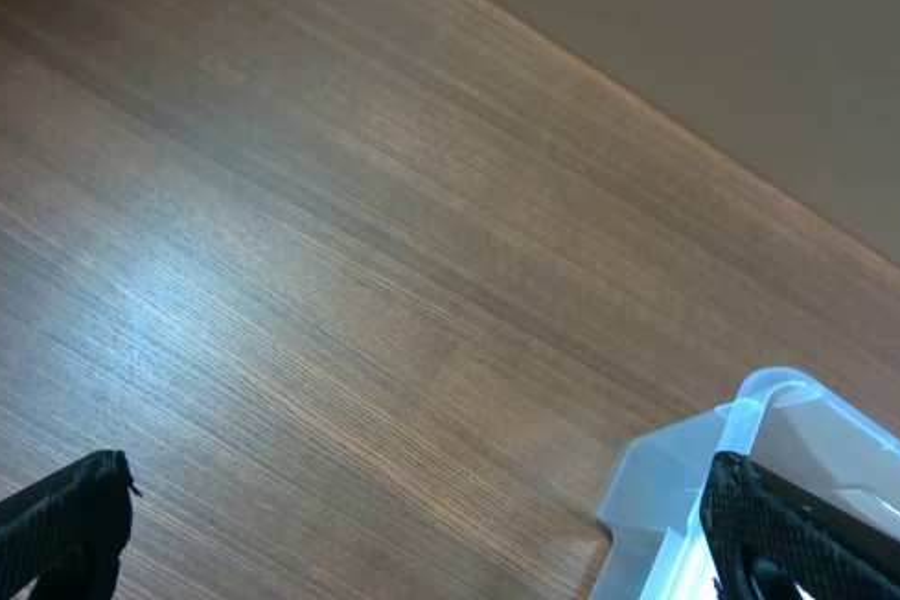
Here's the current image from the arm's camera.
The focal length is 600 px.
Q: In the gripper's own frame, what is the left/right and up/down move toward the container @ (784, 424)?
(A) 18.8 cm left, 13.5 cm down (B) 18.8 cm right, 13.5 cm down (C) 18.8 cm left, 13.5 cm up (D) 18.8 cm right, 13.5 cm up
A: B
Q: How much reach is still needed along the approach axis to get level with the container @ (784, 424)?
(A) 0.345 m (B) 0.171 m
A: B
